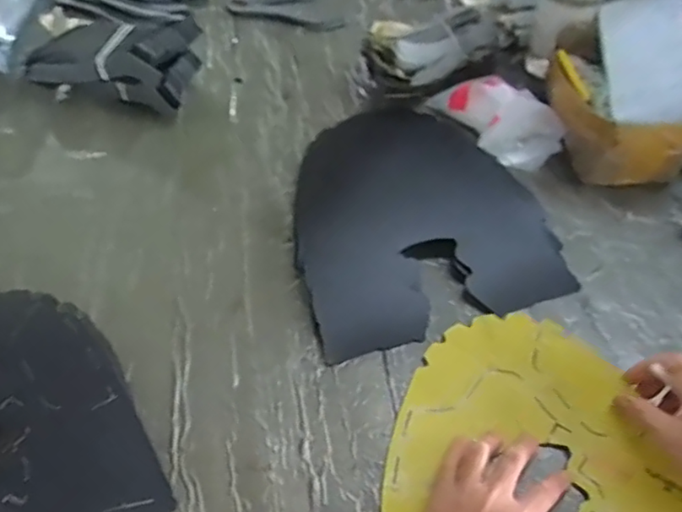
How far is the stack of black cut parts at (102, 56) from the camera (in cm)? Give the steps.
Edges: (25, 63), (201, 63)
Real span ≈ 21.8 cm
Span in pixels = 201 − 25 = 176 px
Focal length ≈ 620 px
Depth = focal length × real span / span in pixels = 620 × 21.8 / 176 = 76.8 cm
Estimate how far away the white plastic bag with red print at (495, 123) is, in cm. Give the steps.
Edges: (443, 90), (541, 166)
Real span ≈ 14.8 cm
Span in pixels = √((541 − 443)² + (166 − 90)²) = 124 px
Depth = focal length × real span / span in pixels = 620 × 14.8 / 124 = 74.0 cm
